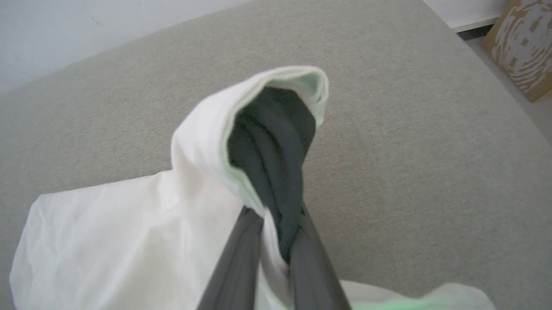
- depth of the spot at pixel (386,242): 16.4 centimetres
- the spot at pixel (382,281) depth estimate: 15.6 centimetres
- the spot at pixel (333,226) ↔ the spot at pixel (61,254) distance: 24.2 centimetres
